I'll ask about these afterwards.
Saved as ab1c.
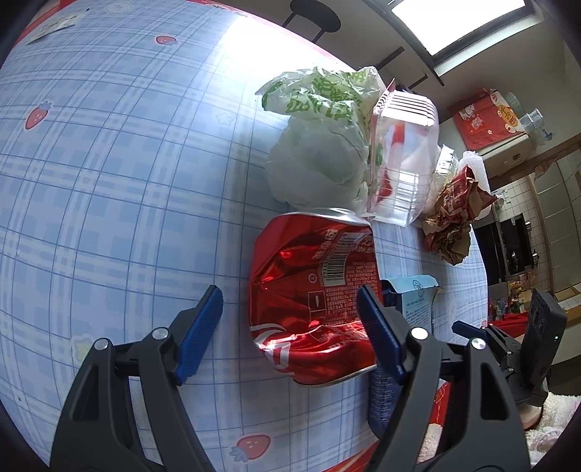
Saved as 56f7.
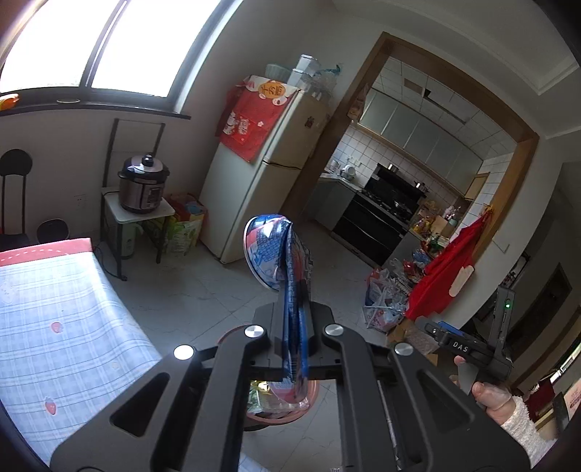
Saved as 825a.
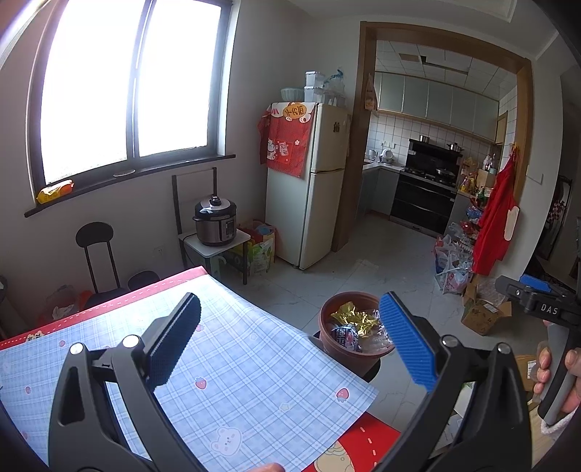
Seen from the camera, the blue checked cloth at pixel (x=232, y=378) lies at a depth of 38.9 cm.
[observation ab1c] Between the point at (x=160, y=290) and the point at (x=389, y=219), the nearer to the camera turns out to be the point at (x=160, y=290).
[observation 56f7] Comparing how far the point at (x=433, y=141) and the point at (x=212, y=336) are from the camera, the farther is the point at (x=433, y=141).
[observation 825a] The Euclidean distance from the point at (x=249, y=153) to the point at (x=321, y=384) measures 175.3 cm.
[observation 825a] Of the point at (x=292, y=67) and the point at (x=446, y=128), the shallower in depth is the point at (x=292, y=67).
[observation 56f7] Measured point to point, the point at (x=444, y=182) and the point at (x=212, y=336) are 338.2 cm apart.
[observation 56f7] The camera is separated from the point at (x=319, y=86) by 128.2 cm.
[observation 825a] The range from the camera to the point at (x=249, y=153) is 177.3 cm.
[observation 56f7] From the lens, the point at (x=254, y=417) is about 31.4 cm away.
